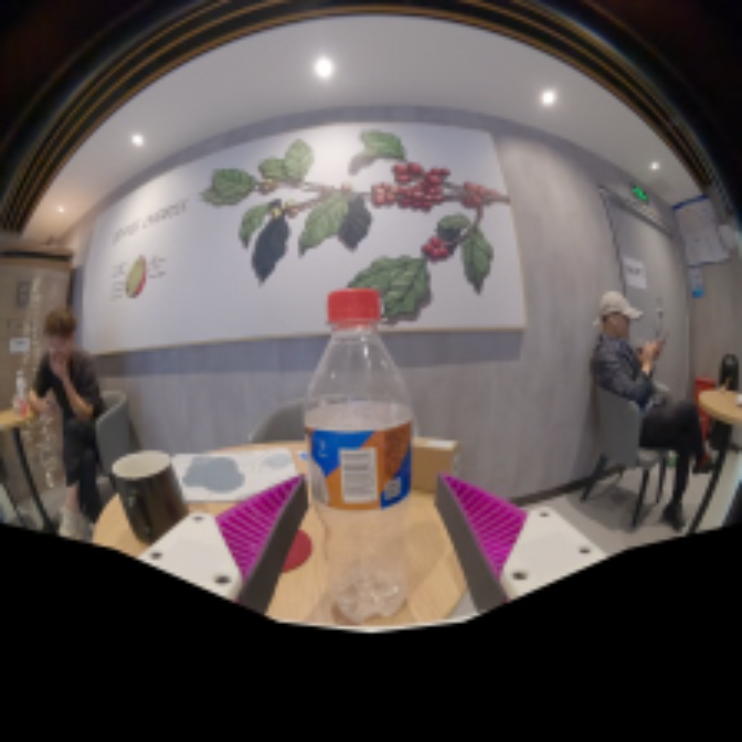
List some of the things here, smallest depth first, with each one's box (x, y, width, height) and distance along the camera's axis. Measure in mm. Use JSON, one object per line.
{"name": "clear plastic bottle", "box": [305, 288, 109, 335], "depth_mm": 138}
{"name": "red round object", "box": [328, 288, 53, 37], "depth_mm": 151}
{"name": "black mug", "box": [113, 450, 76, 93], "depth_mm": 219}
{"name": "red round object", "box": [282, 530, 29, 43], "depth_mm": 257}
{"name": "beige box", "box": [411, 437, 49, 57], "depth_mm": 380}
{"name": "white printed paper", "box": [172, 447, 126, 57], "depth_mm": 416}
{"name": "gray chair", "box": [248, 398, 57, 46], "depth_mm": 1127}
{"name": "large botanical wall picture", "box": [83, 123, 444, 231], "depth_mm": 1249}

